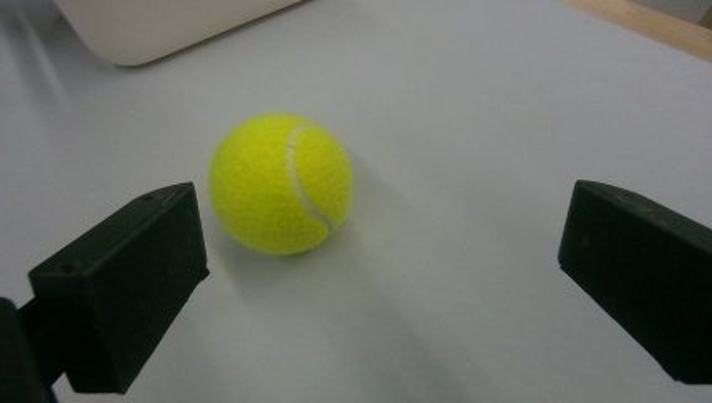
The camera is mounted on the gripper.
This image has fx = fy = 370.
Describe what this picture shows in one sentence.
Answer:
A yellow tennis ball sits on a pale surface in view of a gripper's two dark, open jaws, with part of a whitish object near the top left.
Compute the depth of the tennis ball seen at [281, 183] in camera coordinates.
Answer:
about 146 millimetres
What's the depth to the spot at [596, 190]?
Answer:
about 78 millimetres
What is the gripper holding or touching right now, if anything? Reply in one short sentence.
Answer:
The gripper isn't holding anything; its jaws are open.
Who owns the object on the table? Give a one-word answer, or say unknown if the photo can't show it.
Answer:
Unknown
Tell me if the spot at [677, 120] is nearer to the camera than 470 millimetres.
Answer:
yes
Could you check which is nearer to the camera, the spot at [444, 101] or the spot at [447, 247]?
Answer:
the spot at [447, 247]
